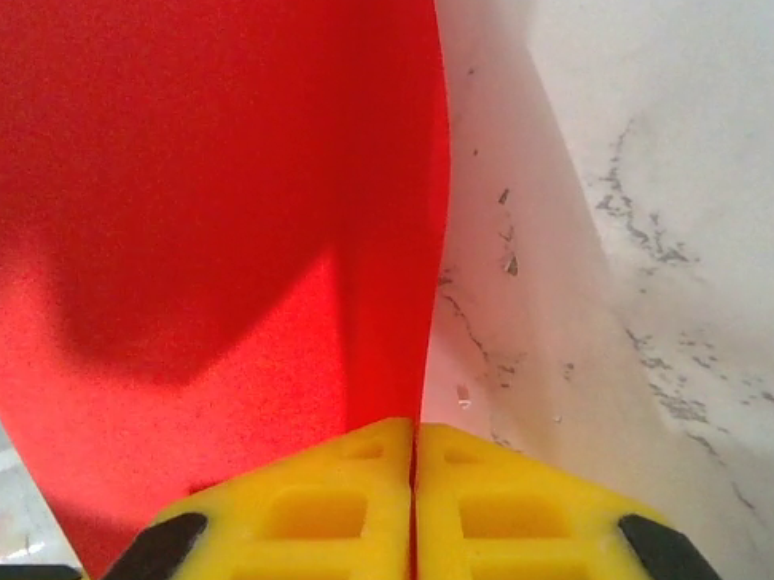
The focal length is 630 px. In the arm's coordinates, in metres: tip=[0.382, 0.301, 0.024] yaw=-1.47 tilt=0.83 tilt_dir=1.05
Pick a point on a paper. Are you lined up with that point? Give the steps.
Paper: at (174, 144)
Spot straight below the gripper: (456, 436)
Error right in the picture ≈ -0.029 m
Error up in the picture ≈ 0.046 m
Picture right, in the arm's axes = (cos(yaw), sin(yaw)) = (cos(-1.47), sin(-1.47)) = (0.101, -0.995)
Picture up, in the arm's axes = (-sin(yaw), cos(yaw)) = (0.995, 0.101)
Move = error right · picture right + error up · picture up = -0.029 · (0.101, -0.995) + 0.046 · (0.995, 0.101) = (0.043, 0.034) m
New position = tip + move = (0.382, 0.301) + (0.043, 0.034) = (0.425, 0.335) m
Distance to move = √(0.043² + 0.034²) = 0.055 m
Lined up (within 0.02 m)? 0.055 ≥ 0.02, so no
